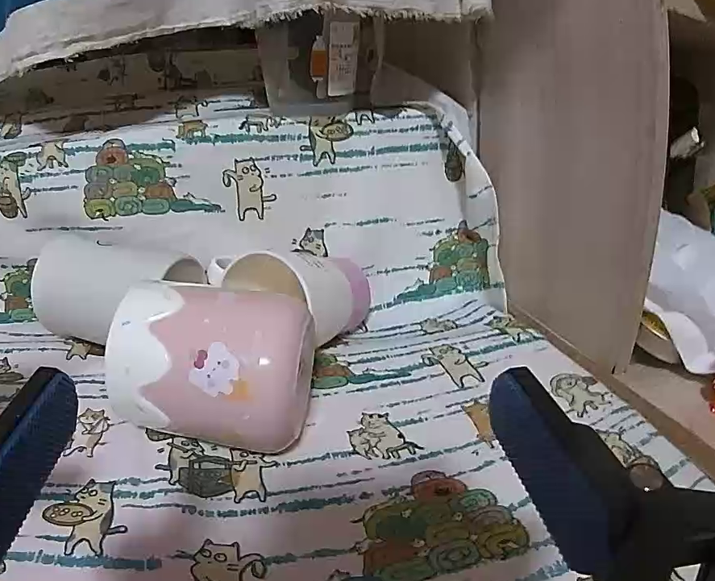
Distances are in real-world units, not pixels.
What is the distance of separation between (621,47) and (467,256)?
0.836 feet

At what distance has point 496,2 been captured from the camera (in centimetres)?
34.9

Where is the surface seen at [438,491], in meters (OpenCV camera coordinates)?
(0.043, 0.101, 0.233)

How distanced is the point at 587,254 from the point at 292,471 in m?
0.24

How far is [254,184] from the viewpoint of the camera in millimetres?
391

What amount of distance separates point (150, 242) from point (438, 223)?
0.848ft

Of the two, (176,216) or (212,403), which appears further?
(176,216)

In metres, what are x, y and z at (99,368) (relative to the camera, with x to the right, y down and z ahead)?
(-0.180, 0.060, 0.316)

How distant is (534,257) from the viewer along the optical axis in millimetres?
385

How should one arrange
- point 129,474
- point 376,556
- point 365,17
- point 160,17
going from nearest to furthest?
1. point 376,556
2. point 129,474
3. point 160,17
4. point 365,17

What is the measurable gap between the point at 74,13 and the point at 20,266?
8.62 inches

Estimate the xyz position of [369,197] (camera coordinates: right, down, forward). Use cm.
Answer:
(1.1, -8.1, 42.8)

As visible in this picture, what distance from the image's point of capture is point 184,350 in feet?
0.72

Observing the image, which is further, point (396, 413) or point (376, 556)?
point (396, 413)

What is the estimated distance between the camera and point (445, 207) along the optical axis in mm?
458

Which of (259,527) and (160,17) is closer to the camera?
(259,527)

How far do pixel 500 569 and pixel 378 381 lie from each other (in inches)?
6.30

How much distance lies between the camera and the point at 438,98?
1.411 ft

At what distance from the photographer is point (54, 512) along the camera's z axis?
19.4 cm

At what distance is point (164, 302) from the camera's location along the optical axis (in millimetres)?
232

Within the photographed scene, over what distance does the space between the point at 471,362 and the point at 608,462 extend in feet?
0.87

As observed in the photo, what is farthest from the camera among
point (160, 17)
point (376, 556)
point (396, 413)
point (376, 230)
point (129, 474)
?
point (376, 230)

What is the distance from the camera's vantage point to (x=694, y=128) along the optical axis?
0.37 metres
